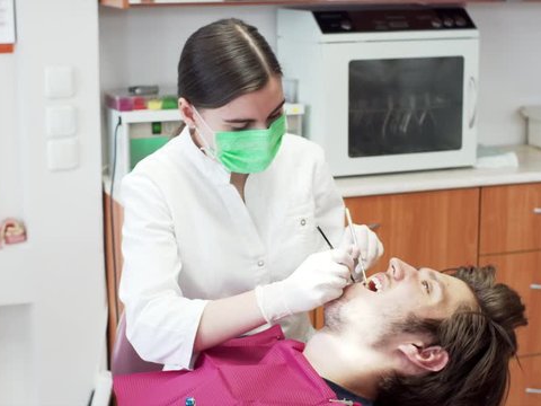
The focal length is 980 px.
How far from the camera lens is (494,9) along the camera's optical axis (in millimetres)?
3633

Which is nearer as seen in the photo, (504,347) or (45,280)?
(504,347)

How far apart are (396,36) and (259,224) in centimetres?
127

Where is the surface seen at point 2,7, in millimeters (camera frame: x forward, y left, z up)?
(2936, 804, 587)

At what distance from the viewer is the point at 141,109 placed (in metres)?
3.02

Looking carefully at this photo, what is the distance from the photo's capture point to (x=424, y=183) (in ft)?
10.2

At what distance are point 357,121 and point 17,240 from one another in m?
1.14

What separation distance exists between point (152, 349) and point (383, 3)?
5.74 ft

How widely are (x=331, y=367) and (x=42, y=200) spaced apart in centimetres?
142

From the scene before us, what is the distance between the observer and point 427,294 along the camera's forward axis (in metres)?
1.96

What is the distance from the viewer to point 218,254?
79.6 inches

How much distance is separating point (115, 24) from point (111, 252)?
0.76m

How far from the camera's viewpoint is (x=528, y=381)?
131 inches

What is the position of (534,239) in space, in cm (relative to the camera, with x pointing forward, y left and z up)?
(326, -87, -12)

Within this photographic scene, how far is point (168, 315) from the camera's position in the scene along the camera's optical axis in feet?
6.05

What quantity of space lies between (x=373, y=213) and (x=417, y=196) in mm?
161

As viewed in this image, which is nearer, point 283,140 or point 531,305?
point 283,140

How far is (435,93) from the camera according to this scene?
3.27 metres

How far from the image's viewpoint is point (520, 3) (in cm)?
367

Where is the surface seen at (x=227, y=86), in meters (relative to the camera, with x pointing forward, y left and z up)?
(1.90, 0.08, 0.23)

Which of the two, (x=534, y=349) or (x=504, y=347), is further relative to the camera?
(x=534, y=349)
